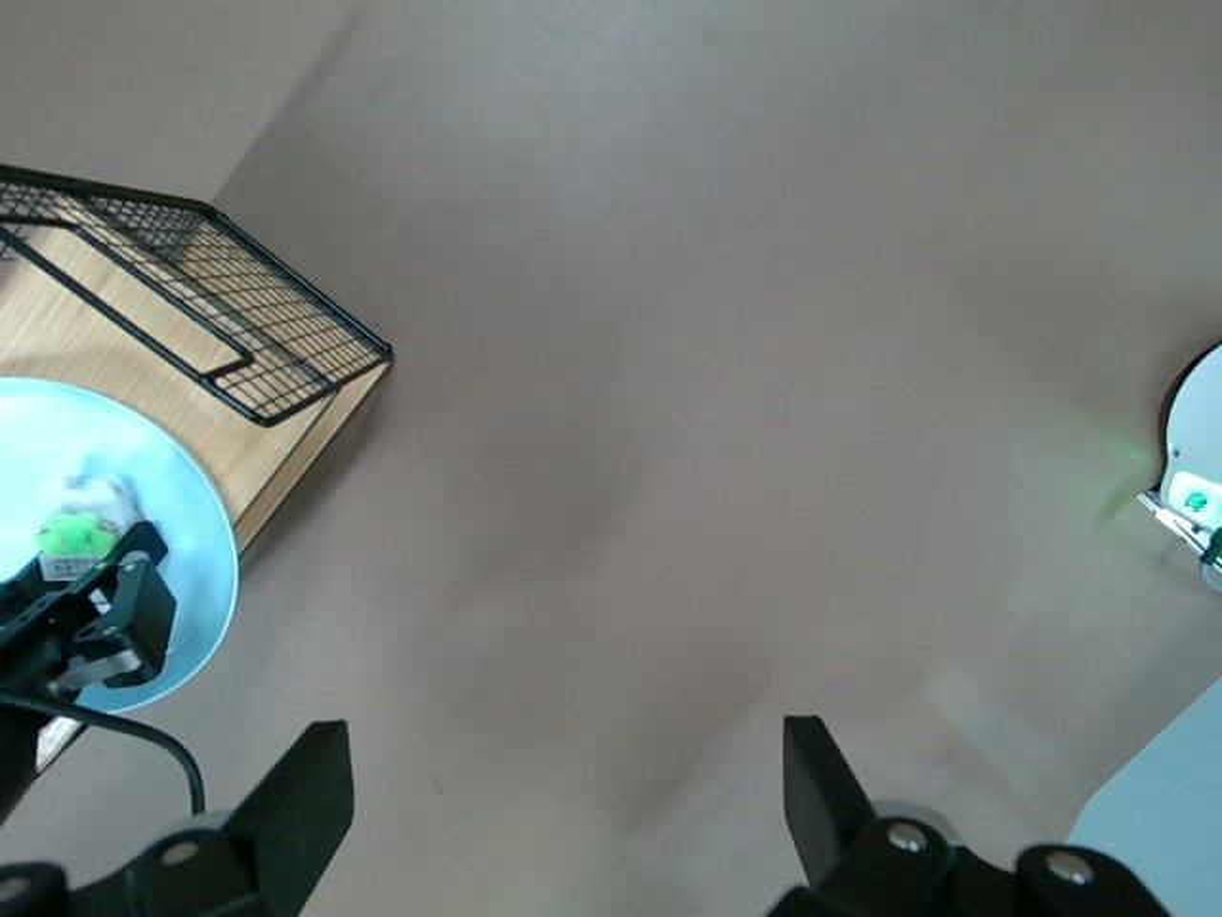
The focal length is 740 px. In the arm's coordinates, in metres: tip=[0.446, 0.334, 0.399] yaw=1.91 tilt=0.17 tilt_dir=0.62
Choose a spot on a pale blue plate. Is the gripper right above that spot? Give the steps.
Pale blue plate: pixel (62, 430)
Where the gripper would land: (569, 394)
Gap right in the picture ≈ -0.255 m
Gap up in the picture ≈ 0.020 m, after correcting for the viewing angle (in raw pixels, the point is below the landing spot)
Picture right, in the arm's axes = (cos(yaw), sin(yaw)) = (cos(1.91), sin(1.91)) = (-0.333, 0.943)
Picture up, in the arm's axes = (-sin(yaw), cos(yaw)) = (-0.943, -0.333)
Move = gap right * picture right + gap up * picture up = -0.255 * (-0.333, 0.943) + 0.020 * (-0.943, -0.333) = (0.066, -0.247) m
New position = tip + move = (0.446, 0.334) + (0.066, -0.247) = (0.512, 0.087) m
Distance to move = sqrt(0.066^2 + (-0.247)^2) = 0.256 m
Lined up (within 0.02 m)? 0.256 >= 0.02, so no
